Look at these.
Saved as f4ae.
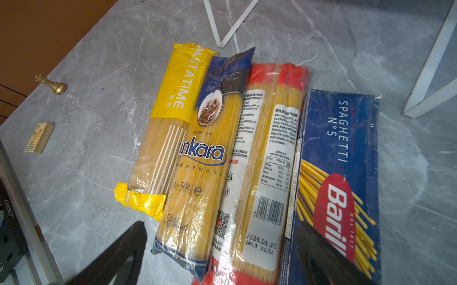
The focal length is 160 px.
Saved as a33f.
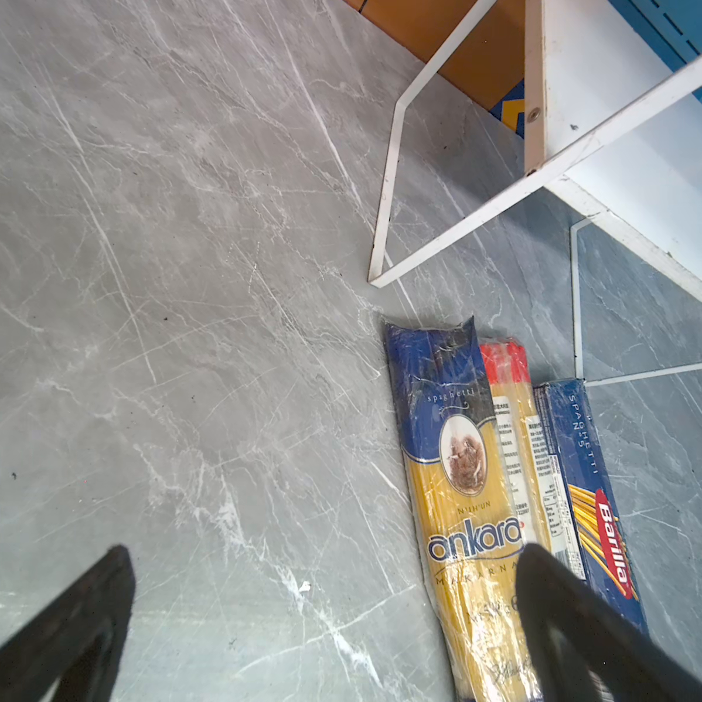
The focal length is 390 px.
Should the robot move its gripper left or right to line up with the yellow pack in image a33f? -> right
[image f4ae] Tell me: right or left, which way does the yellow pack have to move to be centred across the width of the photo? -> right
